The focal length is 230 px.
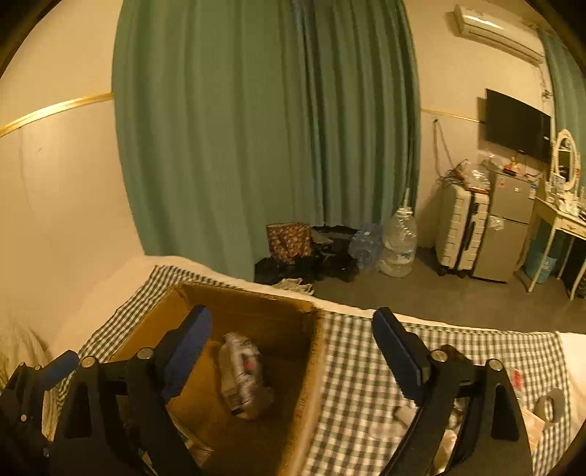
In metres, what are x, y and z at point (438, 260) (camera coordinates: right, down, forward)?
(1.064, 0.109, 1.402)

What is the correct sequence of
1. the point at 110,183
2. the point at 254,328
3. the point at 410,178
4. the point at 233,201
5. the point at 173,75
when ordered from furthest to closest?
1. the point at 410,178
2. the point at 233,201
3. the point at 173,75
4. the point at 110,183
5. the point at 254,328

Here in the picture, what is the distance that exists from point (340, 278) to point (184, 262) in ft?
3.525

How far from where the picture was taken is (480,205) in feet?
3.425

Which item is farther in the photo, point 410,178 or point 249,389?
point 410,178

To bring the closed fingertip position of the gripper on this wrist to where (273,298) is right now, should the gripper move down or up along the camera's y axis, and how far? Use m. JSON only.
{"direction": "down", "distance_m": 0.026}

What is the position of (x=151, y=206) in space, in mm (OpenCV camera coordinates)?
(-542, -151, 732)

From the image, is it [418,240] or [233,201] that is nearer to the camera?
[233,201]

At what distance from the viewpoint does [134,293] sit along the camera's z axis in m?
0.479

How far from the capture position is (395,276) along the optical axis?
1411 mm

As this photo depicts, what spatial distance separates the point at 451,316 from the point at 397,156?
124.8 cm

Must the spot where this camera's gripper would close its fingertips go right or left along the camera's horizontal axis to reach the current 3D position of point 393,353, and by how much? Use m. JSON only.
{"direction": "right", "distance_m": 0.045}

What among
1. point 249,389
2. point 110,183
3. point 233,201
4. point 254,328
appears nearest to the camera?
point 249,389

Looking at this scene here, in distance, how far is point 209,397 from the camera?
269 millimetres

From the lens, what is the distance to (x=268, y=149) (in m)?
1.320

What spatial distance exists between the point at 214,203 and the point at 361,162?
1309 mm

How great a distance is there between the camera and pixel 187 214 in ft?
2.772

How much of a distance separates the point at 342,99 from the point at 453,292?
167.6 centimetres

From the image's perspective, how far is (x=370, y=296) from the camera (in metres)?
1.280

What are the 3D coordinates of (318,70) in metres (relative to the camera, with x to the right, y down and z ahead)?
(0.207, -1.457, 1.452)

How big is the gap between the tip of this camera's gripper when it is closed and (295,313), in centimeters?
13.7

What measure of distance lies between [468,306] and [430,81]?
1.626 meters

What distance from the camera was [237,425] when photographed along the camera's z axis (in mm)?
232

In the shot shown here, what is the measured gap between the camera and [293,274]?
4.624ft

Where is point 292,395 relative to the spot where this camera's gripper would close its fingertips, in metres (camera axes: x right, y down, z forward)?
(-0.002, 0.178, 0.143)

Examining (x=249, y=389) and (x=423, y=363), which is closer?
(x=423, y=363)

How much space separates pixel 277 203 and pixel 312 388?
1.463m
